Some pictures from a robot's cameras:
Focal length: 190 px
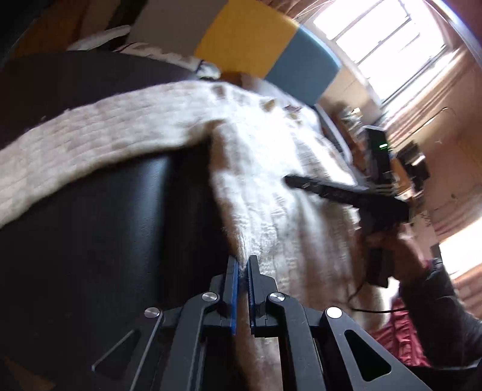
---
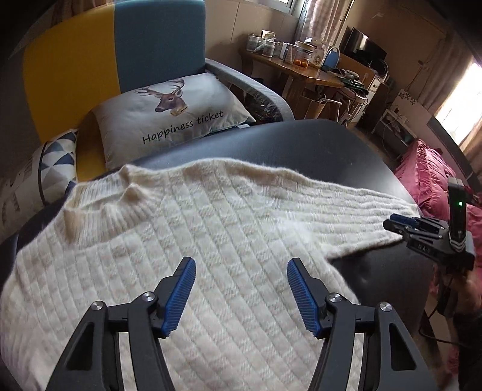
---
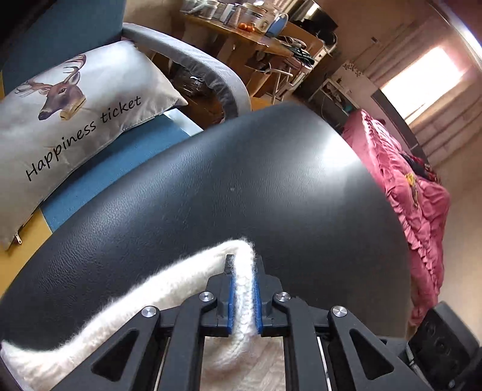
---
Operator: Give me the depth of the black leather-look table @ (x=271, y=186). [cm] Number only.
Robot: 18.8
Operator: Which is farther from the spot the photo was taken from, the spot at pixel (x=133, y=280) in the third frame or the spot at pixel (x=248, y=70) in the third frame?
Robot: spot at pixel (x=248, y=70) in the third frame
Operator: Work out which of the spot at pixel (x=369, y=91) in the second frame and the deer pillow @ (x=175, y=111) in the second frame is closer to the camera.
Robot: deer pillow @ (x=175, y=111) in the second frame
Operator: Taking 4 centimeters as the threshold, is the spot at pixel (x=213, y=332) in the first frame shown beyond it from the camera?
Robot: yep
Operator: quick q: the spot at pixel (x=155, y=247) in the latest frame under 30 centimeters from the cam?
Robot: yep
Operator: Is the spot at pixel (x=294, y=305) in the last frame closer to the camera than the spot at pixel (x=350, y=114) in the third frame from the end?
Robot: yep
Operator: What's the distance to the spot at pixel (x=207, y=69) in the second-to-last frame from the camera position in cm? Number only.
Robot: 62.0
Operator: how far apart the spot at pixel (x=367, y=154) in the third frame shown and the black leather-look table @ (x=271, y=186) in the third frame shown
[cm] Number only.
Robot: 101.7
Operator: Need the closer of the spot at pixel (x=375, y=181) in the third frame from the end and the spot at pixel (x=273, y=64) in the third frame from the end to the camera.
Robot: spot at pixel (x=375, y=181) in the third frame from the end
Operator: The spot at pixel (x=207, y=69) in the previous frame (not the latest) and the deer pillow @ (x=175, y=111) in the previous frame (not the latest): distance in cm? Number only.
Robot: 34.1
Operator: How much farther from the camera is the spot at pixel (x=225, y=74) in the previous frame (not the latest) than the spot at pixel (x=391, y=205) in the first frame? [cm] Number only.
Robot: 40.3
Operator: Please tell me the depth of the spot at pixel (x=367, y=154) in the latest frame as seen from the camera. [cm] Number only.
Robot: 85.9
